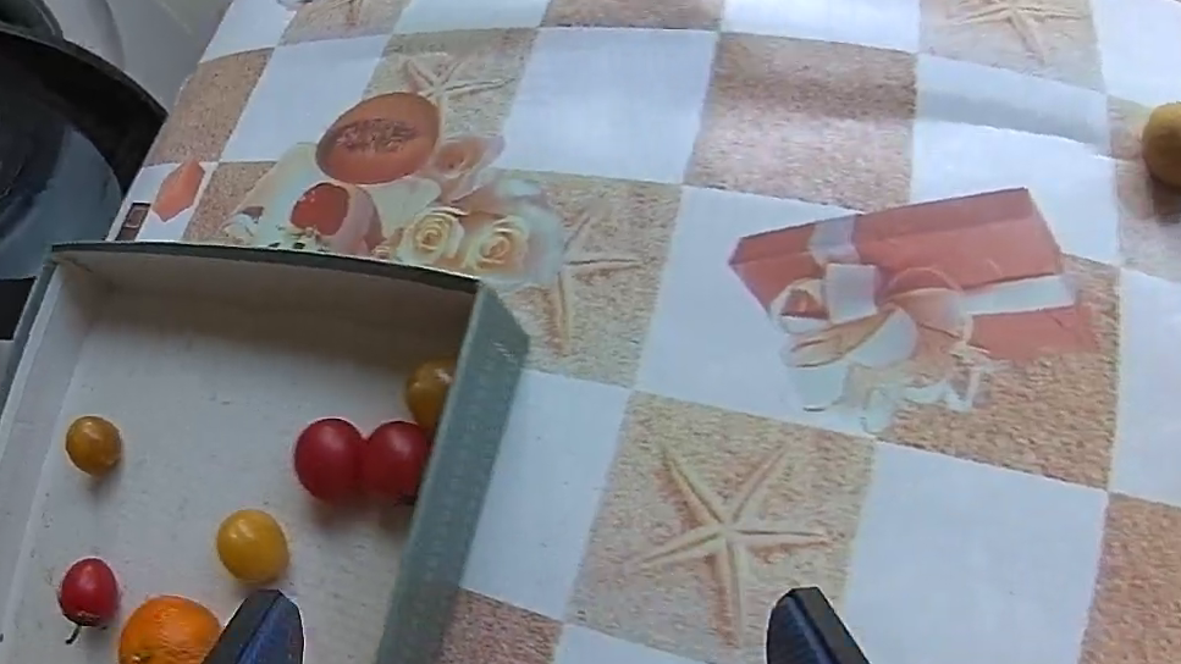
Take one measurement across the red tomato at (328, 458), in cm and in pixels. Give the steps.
Actual size ~ 2.3 cm
Edges: (325, 500), (332, 418)
Size in the image = sqrt((332 - 325)**2 + (500 - 418)**2) = 82 px
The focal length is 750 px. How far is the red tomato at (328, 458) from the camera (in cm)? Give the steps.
Distance from the camera = focal length * actual size / size in the image = 750 * 2.3 / 82 = 21.0 cm
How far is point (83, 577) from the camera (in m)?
0.221
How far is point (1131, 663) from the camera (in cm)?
13.3
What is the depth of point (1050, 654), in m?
0.143
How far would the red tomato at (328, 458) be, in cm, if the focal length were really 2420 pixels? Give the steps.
Distance from the camera = focal length * actual size / size in the image = 2420 * 2.3 / 82 = 67.9 cm
